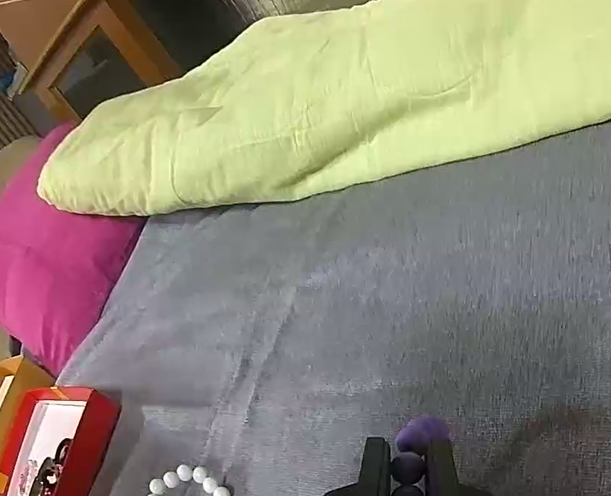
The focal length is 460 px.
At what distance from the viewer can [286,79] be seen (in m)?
0.398

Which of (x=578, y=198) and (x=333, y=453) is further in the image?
(x=578, y=198)

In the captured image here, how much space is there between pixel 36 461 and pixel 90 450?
0.175m

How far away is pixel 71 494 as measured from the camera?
0.292m

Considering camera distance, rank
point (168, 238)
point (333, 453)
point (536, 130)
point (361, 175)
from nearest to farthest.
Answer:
point (333, 453) < point (536, 130) < point (361, 175) < point (168, 238)

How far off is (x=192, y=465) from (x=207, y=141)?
28.7cm

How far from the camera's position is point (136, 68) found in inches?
35.25

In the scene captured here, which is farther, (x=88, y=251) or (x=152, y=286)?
(x=88, y=251)

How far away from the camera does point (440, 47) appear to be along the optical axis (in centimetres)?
32.7

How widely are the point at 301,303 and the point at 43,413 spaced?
40.3cm

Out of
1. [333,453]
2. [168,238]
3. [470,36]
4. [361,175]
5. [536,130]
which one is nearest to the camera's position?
[333,453]

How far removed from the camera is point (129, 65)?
2.976ft

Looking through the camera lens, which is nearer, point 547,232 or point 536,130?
point 547,232

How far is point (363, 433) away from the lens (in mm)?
199

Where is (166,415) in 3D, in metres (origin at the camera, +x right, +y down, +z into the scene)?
(-0.107, 0.117, 0.311)

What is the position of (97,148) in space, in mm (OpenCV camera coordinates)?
(-252, -126, 502)

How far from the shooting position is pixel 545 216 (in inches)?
9.01

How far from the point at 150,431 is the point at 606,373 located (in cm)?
30.0

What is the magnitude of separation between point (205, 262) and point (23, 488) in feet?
1.116

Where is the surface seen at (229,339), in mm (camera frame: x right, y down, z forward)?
(-57, 65, 328)

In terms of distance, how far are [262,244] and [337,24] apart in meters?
0.337

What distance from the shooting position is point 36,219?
0.594 metres

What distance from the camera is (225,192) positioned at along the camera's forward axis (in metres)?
0.440
